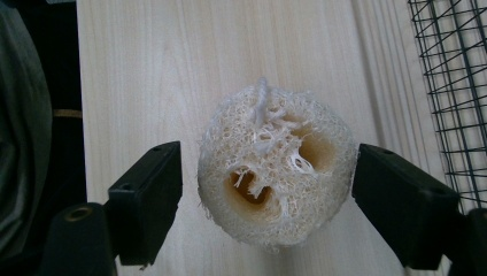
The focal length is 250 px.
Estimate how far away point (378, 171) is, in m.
0.081
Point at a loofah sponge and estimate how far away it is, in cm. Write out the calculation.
Pixel: (276, 165)
Endpoints: (248, 242), (300, 93)
Apparent size = √((300 - 248)² + (242 - 93)²) = 158 px
Real size ≈ 6.0 cm
Distance from the camera = focal length · real size / apparent size = 250 · 6.0 / 158 = 9.5 cm
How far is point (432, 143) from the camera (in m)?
0.164
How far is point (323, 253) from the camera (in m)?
0.163
